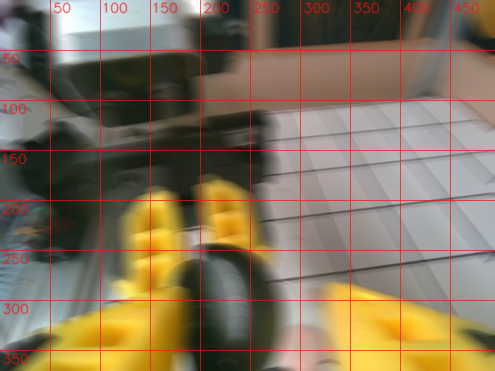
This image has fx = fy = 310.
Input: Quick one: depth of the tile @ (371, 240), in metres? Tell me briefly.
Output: Looking through the camera, the tile @ (371, 240) is about 0.432 metres away.
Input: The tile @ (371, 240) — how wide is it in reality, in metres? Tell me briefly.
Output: Edge to edge, the tile @ (371, 240) spans 0.094 metres.
